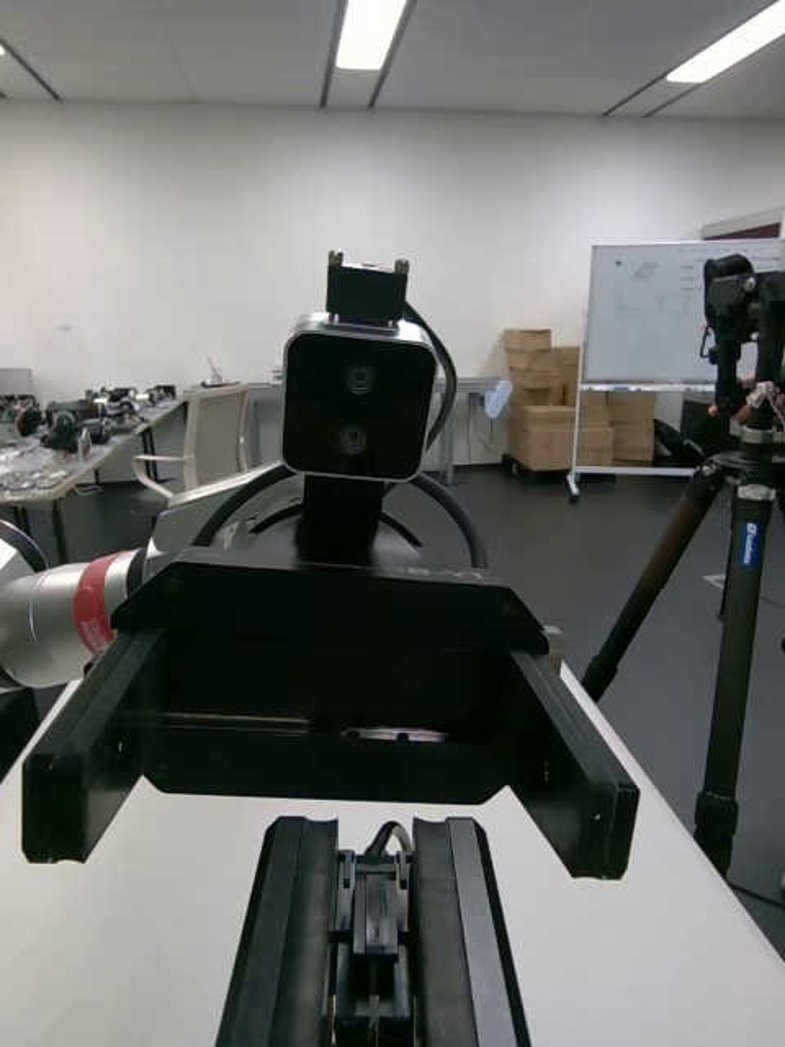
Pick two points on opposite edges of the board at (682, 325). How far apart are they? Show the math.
Real size ≈ 93.1 cm
Edge pixels: (681, 242), (684, 380)
Apparent size = √((684 − 681)² + (380 − 242)²) = 138 px
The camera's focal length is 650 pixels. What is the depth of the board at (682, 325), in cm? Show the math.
Distance = focal length × real size ÷ apparent size = 650 × 93.1 ÷ 138 = 438.5 cm
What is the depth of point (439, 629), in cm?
16.9
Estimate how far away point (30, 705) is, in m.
1.979
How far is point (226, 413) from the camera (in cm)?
316.0
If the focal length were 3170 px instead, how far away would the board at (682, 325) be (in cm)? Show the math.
Distance = focal length × real size ÷ apparent size = 3170 × 93.1 ÷ 138 = 2138.6 cm
